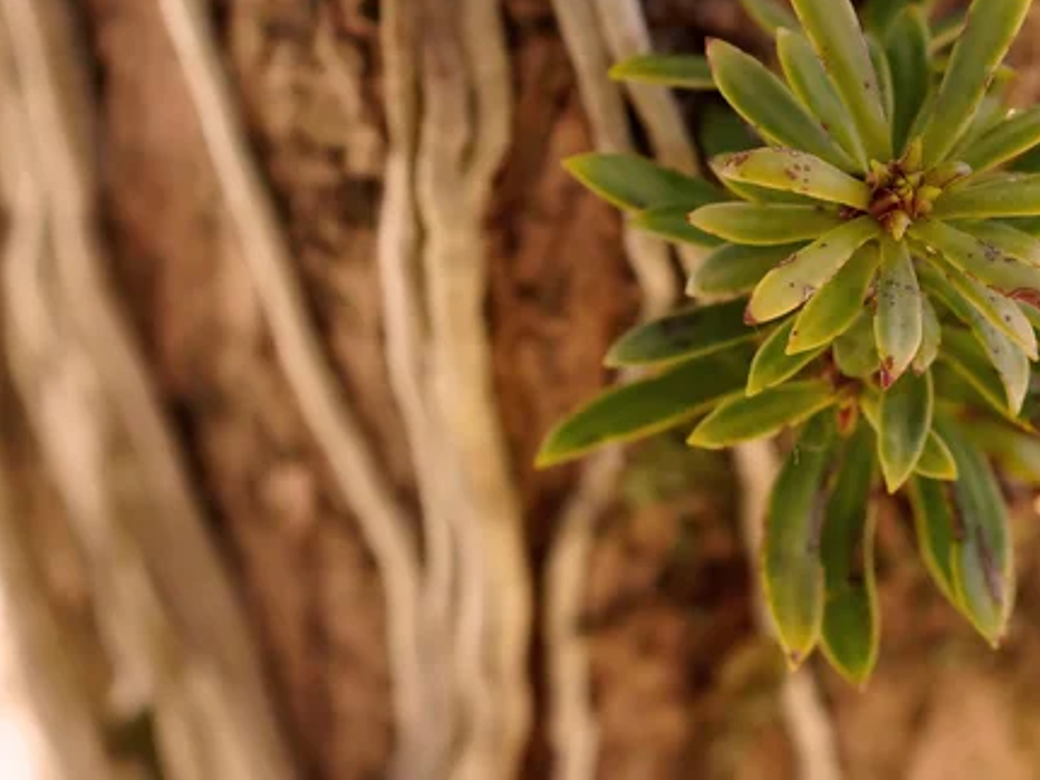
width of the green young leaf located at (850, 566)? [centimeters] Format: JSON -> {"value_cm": 0.9}
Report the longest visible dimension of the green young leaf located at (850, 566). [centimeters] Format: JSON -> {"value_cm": 4.3}
